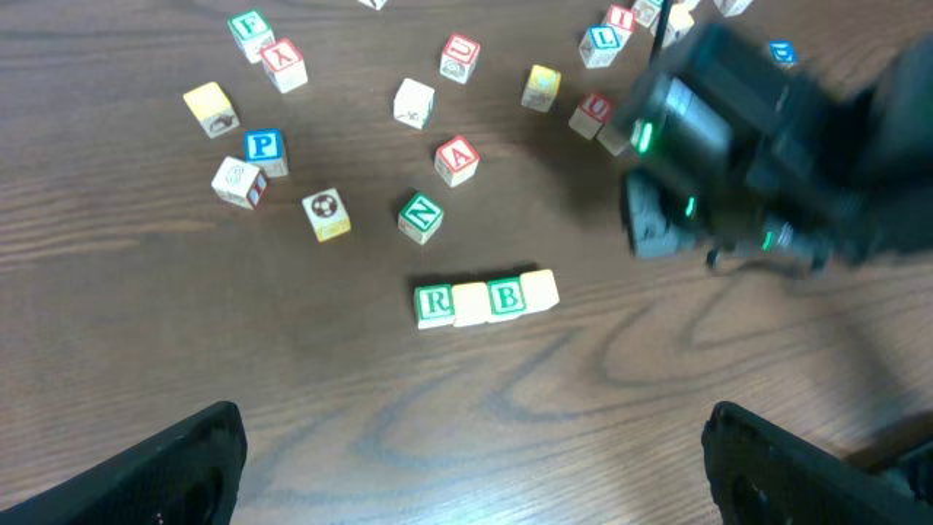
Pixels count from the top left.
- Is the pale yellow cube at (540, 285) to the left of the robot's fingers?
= no
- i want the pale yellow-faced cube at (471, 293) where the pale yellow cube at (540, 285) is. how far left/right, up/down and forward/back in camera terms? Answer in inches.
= right: 2.3, up: 0.3, forward: 0.6
